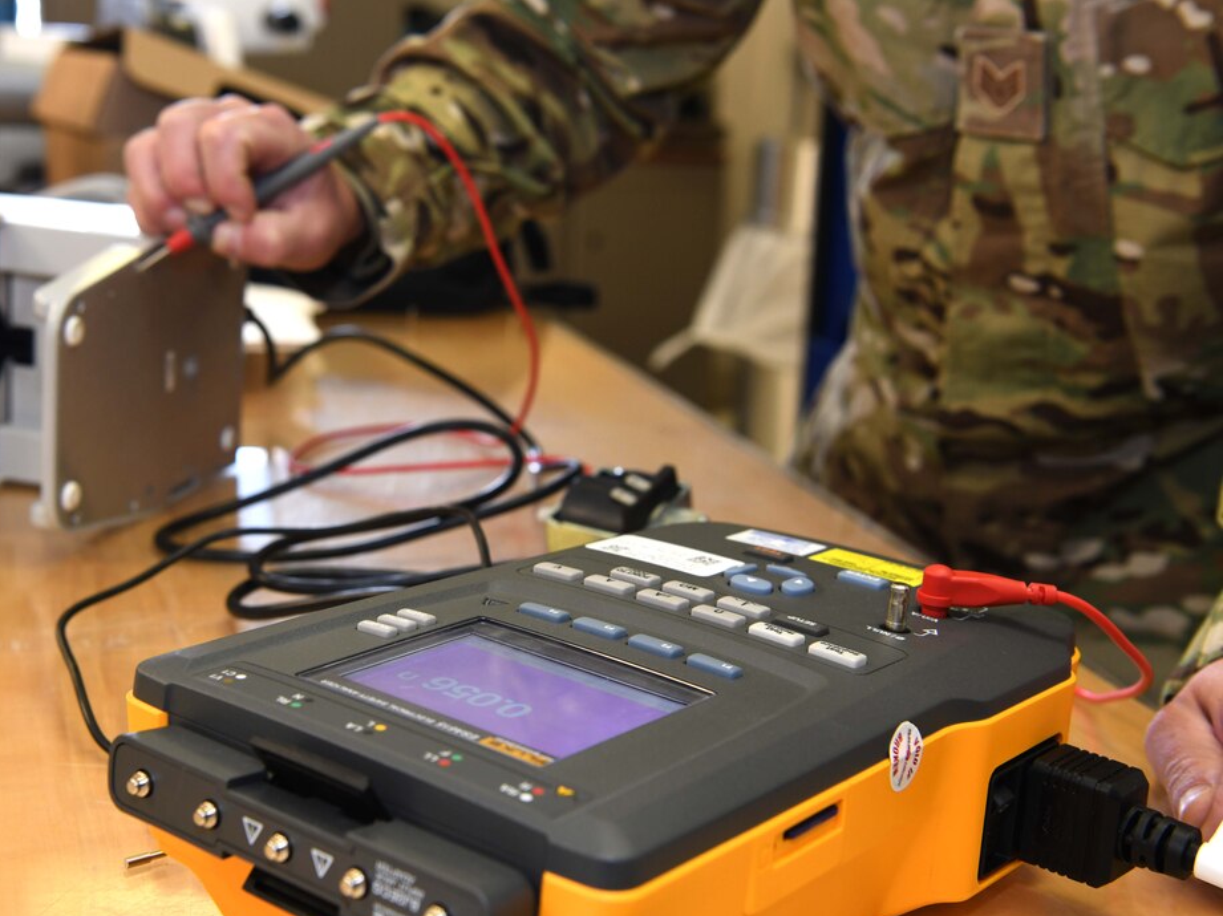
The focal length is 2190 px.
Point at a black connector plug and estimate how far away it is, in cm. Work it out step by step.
Pixel: (1080, 818)
Endpoints: (988, 794), (1202, 843)
Span in pixels = √((1202 − 988)² + (843 − 794)²) = 220 px
Real span ≈ 6.2 cm
Depth = focal length × real span / span in pixels = 2190 × 6.2 / 220 = 61.7 cm
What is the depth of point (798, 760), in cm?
55.7
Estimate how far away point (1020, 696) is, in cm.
61.2
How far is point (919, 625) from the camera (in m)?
0.636
